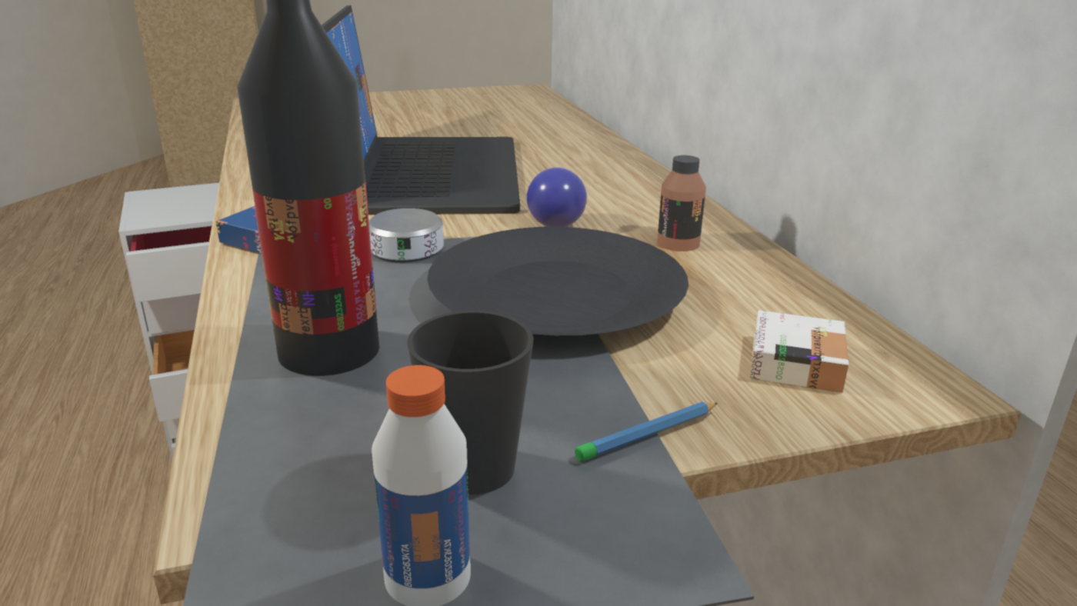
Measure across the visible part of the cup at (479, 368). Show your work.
Physical span: about 10.4 cm
Endpoints: (455, 312), (516, 452)
Span in the image = sqrt((516 - 455)^2 + (452 - 312)^2) = 153 px
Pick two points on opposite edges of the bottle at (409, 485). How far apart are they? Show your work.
Physical span: about 4.9 cm
Endpoints: (375, 487), (466, 483)
Span in the image = sqrt((466 - 375)^2 + (487 - 483)^2) = 91 px
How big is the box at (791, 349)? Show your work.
Physical span: about 7.5 cm
Endpoints: (754, 344), (847, 357)
Span in the image = sqrt((847 - 754)^2 + (357 - 344)^2) = 94 px
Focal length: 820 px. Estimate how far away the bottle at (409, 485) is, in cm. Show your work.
Depth = focal length * physical span / span in the image = 820 * 4.9 / 91 = 44.2 cm
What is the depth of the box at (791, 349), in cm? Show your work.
Depth = focal length * physical span / span in the image = 820 * 7.5 / 94 = 65.4 cm
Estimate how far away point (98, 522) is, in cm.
164.5
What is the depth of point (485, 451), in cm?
53.2
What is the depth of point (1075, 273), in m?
0.613
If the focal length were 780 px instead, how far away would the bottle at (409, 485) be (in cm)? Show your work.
Depth = focal length * physical span / span in the image = 780 * 4.9 / 91 = 42.0 cm
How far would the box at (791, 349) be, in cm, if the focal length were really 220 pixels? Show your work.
Depth = focal length * physical span / span in the image = 220 * 7.5 / 94 = 17.6 cm
